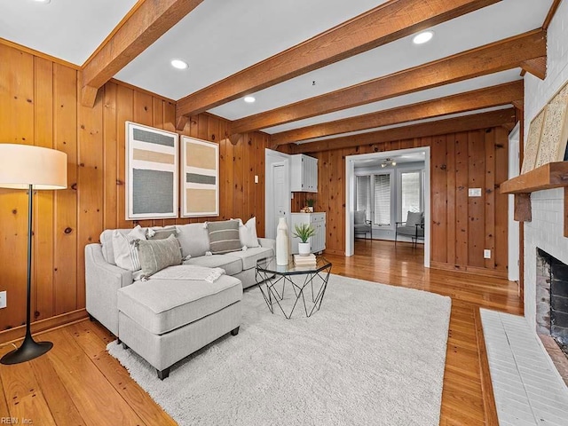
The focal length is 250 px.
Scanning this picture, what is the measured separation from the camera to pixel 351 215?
549 centimetres

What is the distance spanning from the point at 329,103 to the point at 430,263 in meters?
3.29

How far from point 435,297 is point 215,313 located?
8.31 feet

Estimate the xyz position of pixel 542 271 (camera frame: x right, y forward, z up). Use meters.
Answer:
(2.10, 2.04, -0.47)

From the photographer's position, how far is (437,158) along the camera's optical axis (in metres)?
4.35

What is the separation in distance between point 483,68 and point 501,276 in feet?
10.4

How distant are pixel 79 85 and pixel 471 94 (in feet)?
14.1

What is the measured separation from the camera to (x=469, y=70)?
7.30 ft

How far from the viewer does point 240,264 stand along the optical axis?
2980 mm

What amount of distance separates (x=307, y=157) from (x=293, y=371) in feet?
14.6

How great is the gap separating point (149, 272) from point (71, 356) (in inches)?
29.5

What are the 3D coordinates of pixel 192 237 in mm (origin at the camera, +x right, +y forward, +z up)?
(-1103, 3020, -293)

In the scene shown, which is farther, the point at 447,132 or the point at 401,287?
the point at 447,132

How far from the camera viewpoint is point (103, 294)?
2.12 metres

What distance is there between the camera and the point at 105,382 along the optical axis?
1.58 metres

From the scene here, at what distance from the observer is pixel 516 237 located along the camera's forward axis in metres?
3.64

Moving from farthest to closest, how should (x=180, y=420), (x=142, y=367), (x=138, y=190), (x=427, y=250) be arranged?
(x=427, y=250) > (x=138, y=190) > (x=142, y=367) > (x=180, y=420)

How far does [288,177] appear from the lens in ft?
17.4

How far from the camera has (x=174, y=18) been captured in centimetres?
154

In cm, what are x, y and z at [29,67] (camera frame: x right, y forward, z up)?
(-220, 217, 125)

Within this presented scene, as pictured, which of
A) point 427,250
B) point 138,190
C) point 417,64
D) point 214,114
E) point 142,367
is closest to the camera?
point 142,367

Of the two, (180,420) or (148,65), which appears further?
(148,65)

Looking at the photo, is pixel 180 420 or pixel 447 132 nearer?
pixel 180 420
